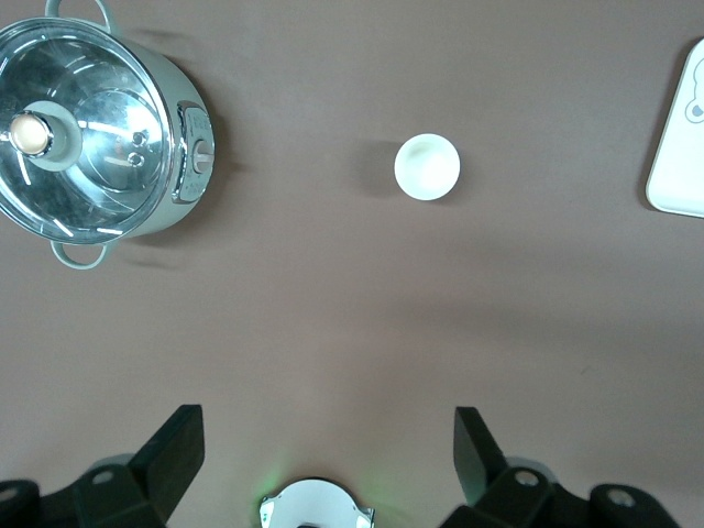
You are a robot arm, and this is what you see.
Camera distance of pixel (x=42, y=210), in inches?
20.2
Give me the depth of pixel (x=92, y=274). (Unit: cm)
65.1
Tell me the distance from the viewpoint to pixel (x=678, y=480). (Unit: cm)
67.5
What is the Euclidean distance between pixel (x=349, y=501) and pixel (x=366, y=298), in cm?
35.3
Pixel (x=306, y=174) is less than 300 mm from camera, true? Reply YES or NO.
NO
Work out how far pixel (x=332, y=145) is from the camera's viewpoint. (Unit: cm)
58.8
